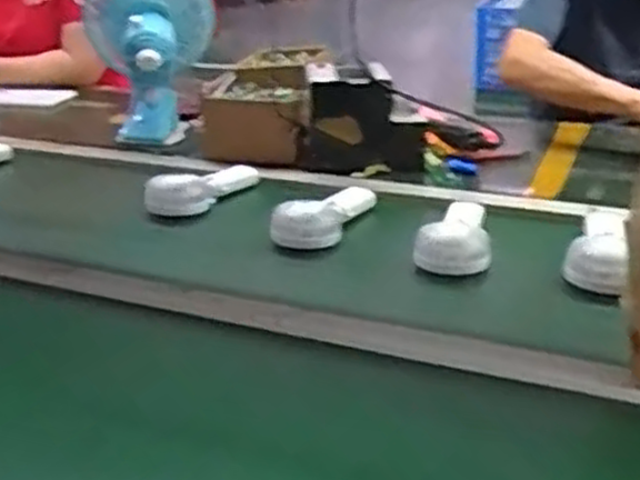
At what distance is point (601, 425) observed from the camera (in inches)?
30.45

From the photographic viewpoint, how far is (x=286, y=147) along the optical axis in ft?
4.546

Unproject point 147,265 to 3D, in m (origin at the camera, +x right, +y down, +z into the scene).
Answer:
(-0.226, 0.033, 1.095)

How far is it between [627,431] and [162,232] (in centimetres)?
65.0

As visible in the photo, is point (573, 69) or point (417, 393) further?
point (573, 69)

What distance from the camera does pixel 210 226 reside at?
117.3 cm

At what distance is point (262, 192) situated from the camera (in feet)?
4.128

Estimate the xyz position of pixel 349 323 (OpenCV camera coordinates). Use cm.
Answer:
(3.0, 8.6, 86.2)

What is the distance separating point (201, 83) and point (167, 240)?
512mm

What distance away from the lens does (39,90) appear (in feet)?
6.246

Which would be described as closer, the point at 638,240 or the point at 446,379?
the point at 638,240

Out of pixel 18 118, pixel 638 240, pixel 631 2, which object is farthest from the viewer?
pixel 18 118

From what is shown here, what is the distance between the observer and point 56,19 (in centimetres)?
196.1

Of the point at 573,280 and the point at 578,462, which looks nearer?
the point at 578,462

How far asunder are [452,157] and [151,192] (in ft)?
1.548

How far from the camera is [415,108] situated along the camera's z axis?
4.400 feet

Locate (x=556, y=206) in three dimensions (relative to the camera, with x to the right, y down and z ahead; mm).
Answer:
(321, -46, 1146)

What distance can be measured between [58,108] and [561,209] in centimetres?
117.7

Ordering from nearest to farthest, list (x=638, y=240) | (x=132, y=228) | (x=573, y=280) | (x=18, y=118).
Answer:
1. (x=638, y=240)
2. (x=573, y=280)
3. (x=132, y=228)
4. (x=18, y=118)

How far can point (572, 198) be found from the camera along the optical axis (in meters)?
1.168

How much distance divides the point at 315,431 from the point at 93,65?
51.99 inches

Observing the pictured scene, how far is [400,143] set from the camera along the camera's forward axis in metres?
1.315

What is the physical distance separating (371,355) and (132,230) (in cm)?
43.3
